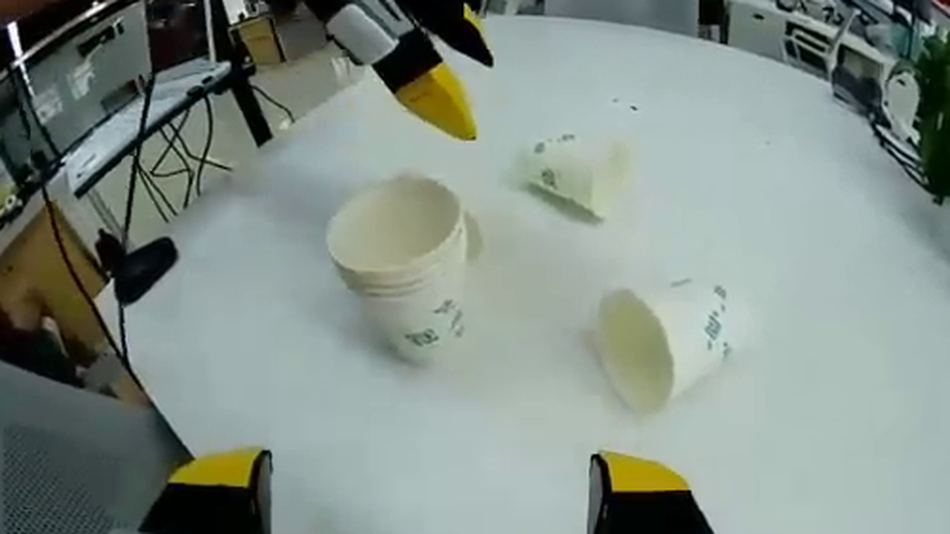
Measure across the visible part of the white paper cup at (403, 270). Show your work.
Physical size ≈ 6.5 cm
Edges: (363, 298), (466, 227)
Size in pixels = √((466 − 363)² + (298 − 227)²) = 125 px
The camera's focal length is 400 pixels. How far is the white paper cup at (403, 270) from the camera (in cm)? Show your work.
Distance = focal length × physical size ÷ size in pixels = 400 × 6.5 ÷ 125 = 20.8 cm
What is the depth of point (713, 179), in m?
0.34
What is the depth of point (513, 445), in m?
0.21
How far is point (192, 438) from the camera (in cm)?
24.1
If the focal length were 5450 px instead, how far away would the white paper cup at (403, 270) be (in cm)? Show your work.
Distance = focal length × physical size ÷ size in pixels = 5450 × 6.5 ÷ 125 = 283.4 cm
